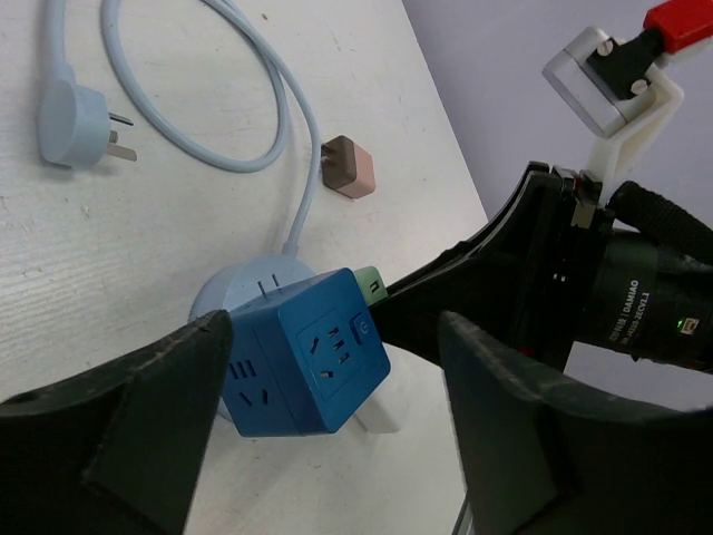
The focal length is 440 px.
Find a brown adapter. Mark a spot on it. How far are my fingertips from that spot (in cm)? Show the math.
Where the fingertips would meet: at (332, 321), depth: about 14.9 cm
Brown adapter: at (348, 164), depth: about 36.4 cm
Ahead = object depth - fingertip depth = 36.4 - 14.9 = 21.5 cm
Right of the fingertips: about 0.5 cm
Down from the fingertips: about -10.6 cm
Total distance = sqrt(ahead^2 + right^2 + down^2) = sqrt(21.5^2 + 0.5^2 + (-10.6)^2) = 24.0 cm
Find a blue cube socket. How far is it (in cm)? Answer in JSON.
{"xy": [308, 359], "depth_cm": 18.0}
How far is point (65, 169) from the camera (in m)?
0.208
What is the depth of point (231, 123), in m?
0.306
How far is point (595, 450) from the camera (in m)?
0.054
